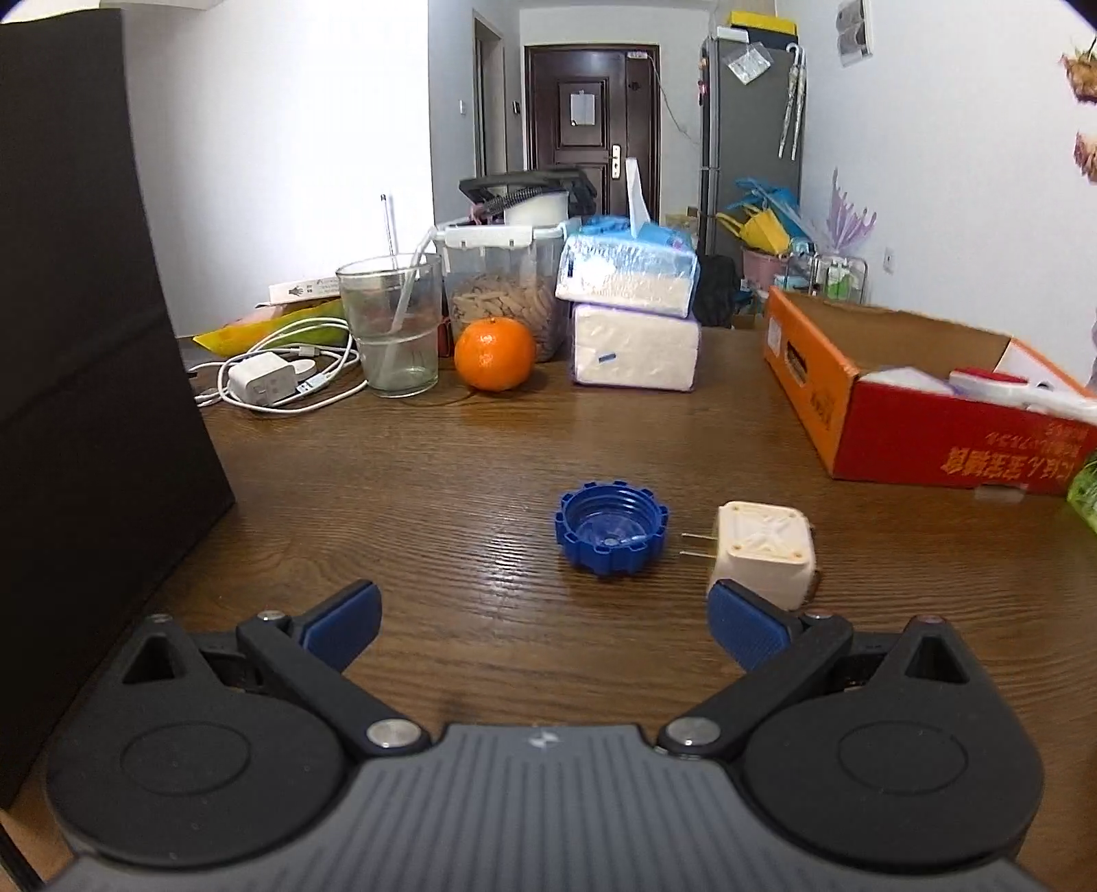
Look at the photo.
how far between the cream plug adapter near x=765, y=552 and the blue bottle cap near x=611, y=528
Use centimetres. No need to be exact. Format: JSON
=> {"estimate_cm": 8}
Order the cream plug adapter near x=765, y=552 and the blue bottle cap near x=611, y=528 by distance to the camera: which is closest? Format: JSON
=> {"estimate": "cream plug adapter"}
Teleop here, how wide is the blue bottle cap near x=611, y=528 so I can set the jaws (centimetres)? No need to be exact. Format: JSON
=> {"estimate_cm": 5}
